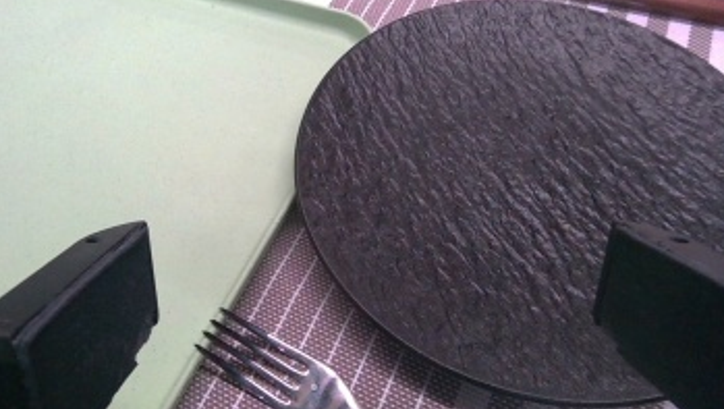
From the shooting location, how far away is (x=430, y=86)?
0.234 metres

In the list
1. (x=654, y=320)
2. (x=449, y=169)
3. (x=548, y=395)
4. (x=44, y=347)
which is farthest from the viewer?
(x=449, y=169)

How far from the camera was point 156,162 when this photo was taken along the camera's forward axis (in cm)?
23.2

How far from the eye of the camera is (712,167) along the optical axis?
20.3cm

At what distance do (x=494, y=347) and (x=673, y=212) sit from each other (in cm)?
9.9

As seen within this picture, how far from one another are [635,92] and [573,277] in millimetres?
106

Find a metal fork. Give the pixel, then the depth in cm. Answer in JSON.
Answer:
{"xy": [308, 391], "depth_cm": 17.4}

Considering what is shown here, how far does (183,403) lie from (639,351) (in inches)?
6.27

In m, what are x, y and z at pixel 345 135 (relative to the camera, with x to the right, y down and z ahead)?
(-0.008, -0.033, 0.215)

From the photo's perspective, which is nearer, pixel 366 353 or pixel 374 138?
pixel 366 353

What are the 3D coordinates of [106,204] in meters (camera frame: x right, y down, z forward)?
(-0.129, 0.000, 0.219)

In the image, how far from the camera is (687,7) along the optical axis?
272mm

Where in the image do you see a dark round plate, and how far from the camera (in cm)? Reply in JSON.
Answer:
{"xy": [538, 179], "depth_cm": 20.7}

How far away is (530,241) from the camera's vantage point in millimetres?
192

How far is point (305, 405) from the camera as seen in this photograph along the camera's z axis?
0.564ft

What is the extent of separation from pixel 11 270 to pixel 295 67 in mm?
181

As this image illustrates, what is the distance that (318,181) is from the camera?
0.655ft

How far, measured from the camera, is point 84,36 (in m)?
0.284

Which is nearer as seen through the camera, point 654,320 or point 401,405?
point 654,320
